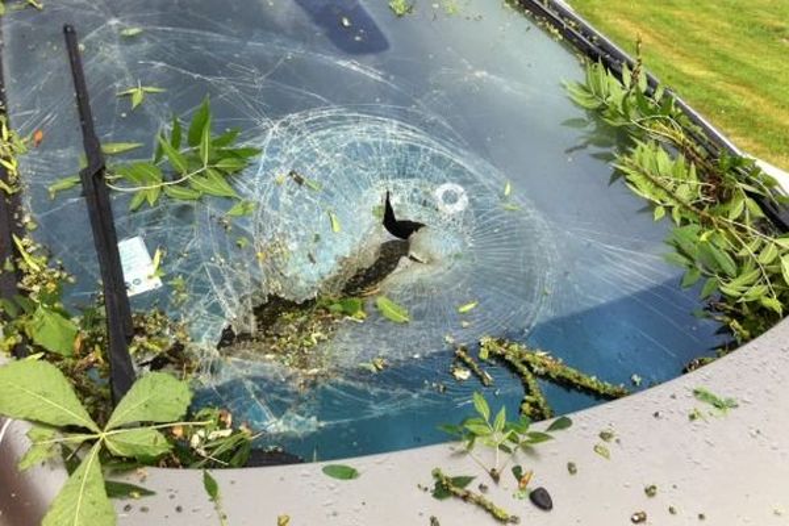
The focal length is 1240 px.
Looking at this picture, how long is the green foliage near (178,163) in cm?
32 centimetres
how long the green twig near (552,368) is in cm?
21 centimetres
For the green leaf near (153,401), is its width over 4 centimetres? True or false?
true
